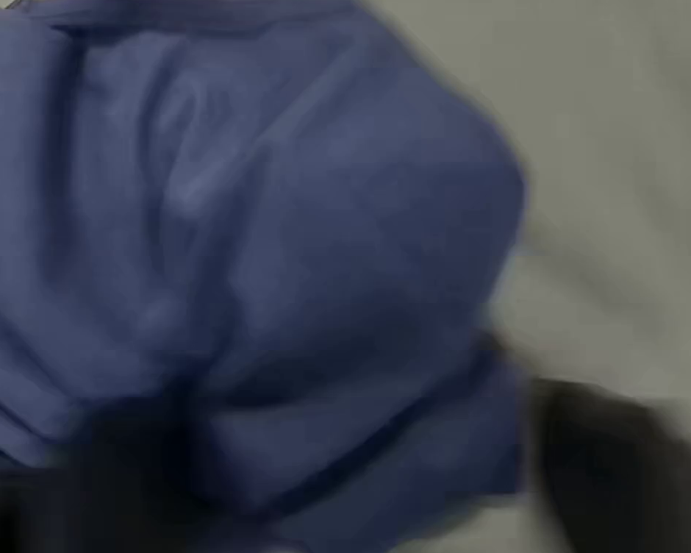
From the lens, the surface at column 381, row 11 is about 13.1 cm away.
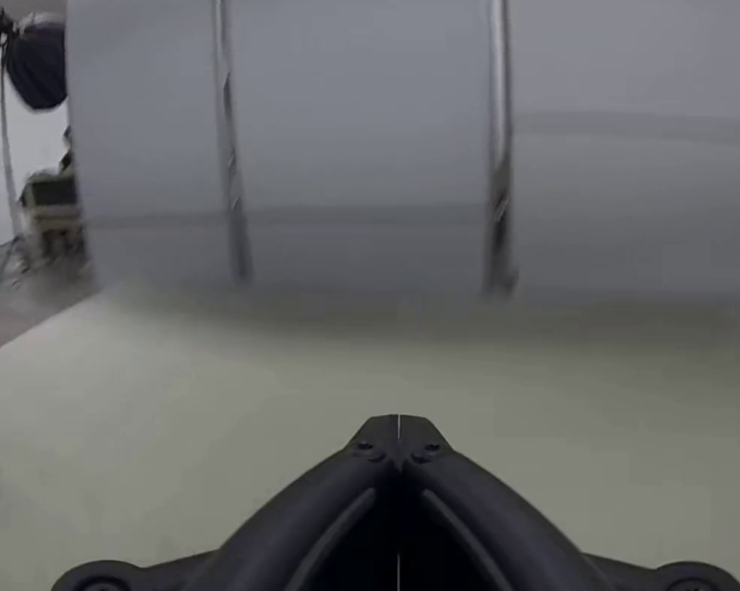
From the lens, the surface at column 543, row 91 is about 120.5 cm away.
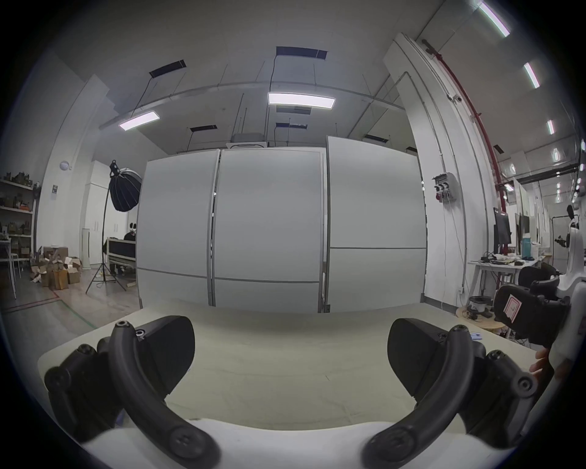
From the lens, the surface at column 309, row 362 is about 54.9 cm away.
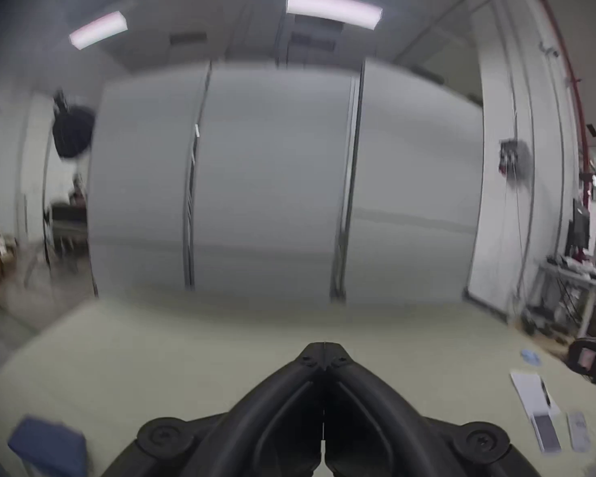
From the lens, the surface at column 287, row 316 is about 94.0 cm away.
